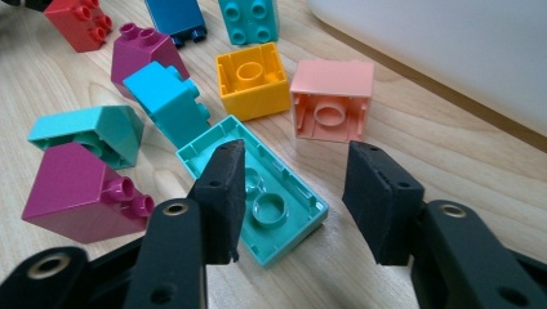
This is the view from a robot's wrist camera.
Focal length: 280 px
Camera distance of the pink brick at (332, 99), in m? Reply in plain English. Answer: In this image, the depth of the pink brick at (332, 99) is roughly 0.114 meters.
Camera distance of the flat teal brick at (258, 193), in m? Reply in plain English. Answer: In this image, the depth of the flat teal brick at (258, 193) is roughly 0.115 meters.
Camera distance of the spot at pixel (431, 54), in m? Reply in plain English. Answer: In this image, the depth of the spot at pixel (431, 54) is roughly 0.123 meters.
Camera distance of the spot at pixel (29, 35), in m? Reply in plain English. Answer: In this image, the depth of the spot at pixel (29, 35) is roughly 0.240 meters.
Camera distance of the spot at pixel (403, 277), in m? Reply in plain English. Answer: In this image, the depth of the spot at pixel (403, 277) is roughly 0.097 meters.
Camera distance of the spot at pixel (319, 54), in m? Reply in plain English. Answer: In this image, the depth of the spot at pixel (319, 54) is roughly 0.168 meters.
